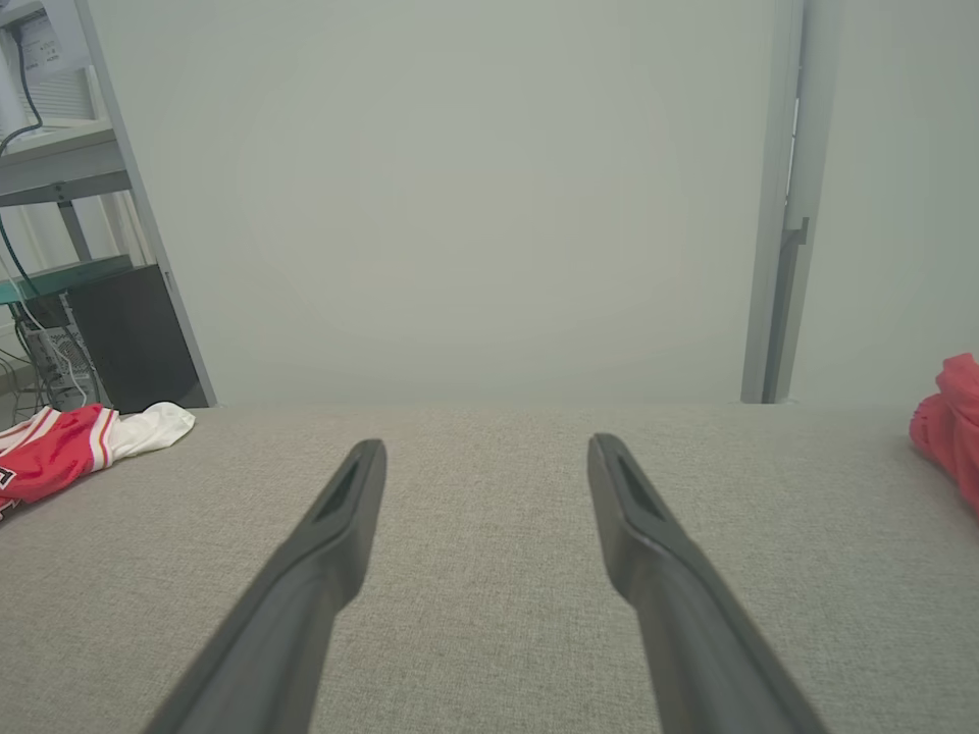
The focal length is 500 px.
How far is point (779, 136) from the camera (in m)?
0.61
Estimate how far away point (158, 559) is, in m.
0.34
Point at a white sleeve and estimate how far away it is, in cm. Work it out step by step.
Location: (147, 431)
Endpoints: (108, 445), (191, 414)
Size in pixels = √((191 - 108)² + (445 - 414)²) = 89 px
Real size ≈ 8.8 cm
Depth = focal length · real size / size in pixels = 500 · 8.8 / 89 = 49.4 cm
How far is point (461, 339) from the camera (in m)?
0.82
